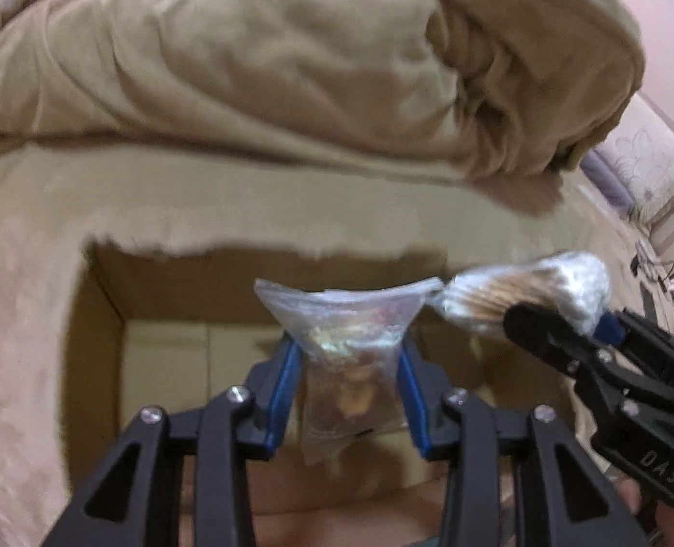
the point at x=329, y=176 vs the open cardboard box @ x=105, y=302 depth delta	17.1 cm
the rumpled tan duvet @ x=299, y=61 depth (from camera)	20.2 cm
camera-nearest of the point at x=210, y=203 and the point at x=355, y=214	the point at x=210, y=203
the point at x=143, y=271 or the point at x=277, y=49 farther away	the point at x=277, y=49
